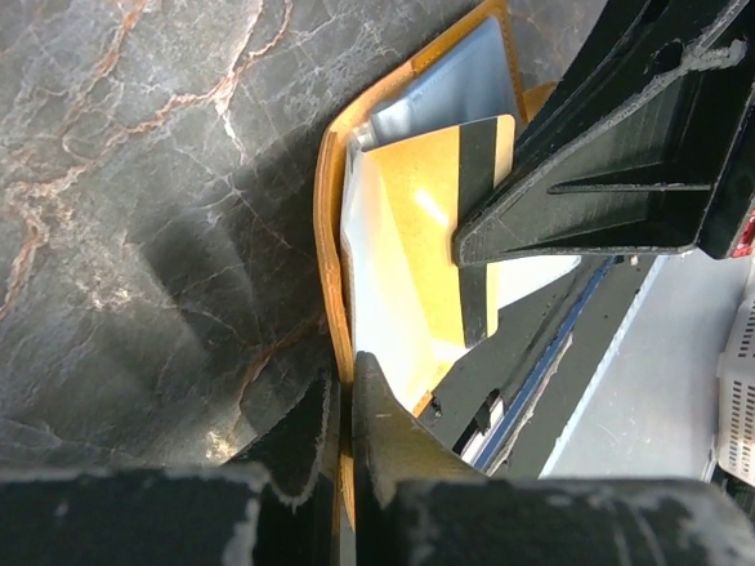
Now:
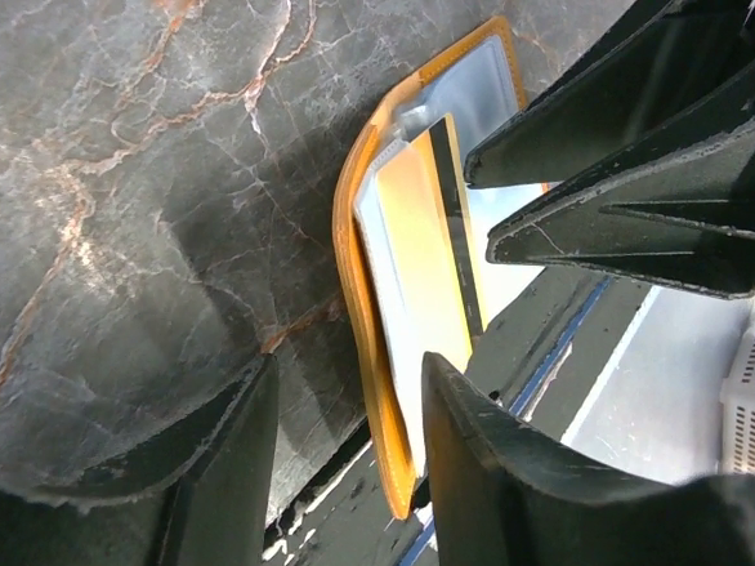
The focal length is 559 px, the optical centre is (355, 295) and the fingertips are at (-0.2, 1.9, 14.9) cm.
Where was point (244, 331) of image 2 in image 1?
[226, 355]
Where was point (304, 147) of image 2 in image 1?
[285, 149]
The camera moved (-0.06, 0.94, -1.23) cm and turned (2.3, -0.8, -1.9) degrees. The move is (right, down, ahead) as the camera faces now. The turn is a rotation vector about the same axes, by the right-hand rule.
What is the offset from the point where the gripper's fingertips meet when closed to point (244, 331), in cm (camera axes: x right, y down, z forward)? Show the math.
Same point in image 1: (226, 355)
Lens distortion: small
With the camera's turn undone = (226, 355) rotated by (-2.3, 0.8, 1.9) degrees = (231, 373)
Parallax in y = 373 - 331 = 42 px
Pixels from centre = 373 - 295 = 78 px
Depth = (focal length × move down - pixels from centre × move ahead) / parallax = (559 × 0.94 - 78 × (-1.23)) / 42 = (525.46 - (-95.94)) / 42 = 621.4 / 42 = 14.8 cm
Right of the camera = (x - centre x) × depth / focal length = (244 - 355) × 14.8 / 559 = -2.9 cm
Down from the camera = (y - centre y) × depth / focal length = (331 - 295) × 14.8 / 559 = 1.0 cm
Offset = (right, down, depth) - fingertips = (-2.9, 1.0, 14.8) - (-0.2, 1.9, 14.9) = (-2.7, -0.9, -0.1) cm
Is that point where the fingertips would close? maybe
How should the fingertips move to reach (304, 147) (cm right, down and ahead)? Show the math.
Same point in image 1: (285, 149)
Lens distortion: small
With the camera's turn undone = (285, 149) rotated by (-2.3, 0.8, 1.9) degrees = (298, 171)
Parallax in y = 171 - 147 = 24 px
Pixels from centre = 171 - 295 = -124 px
Depth = (focal length × move down - pixels from centre × move ahead) / parallax = (559 × 0.94 - (-124) × (-1.23)) / 24 = (525.46 - 152.52) / 24 = 372.94 / 24 = 15.5 cm
Right of the camera = (x - centre x) × depth / focal length = (304 - 355) × 15.5 / 559 = -1.4 cm
Down from the camera = (y - centre y) × depth / focal length = (147 - 295) × 15.5 / 559 = -4.1 cm
Offset = (right, down, depth) - fingertips = (-1.4, -4.1, 15.5) - (-0.2, 1.9, 14.9) = (-1.2, -6.0, 0.6) cm
Is that point where the fingertips would close? no
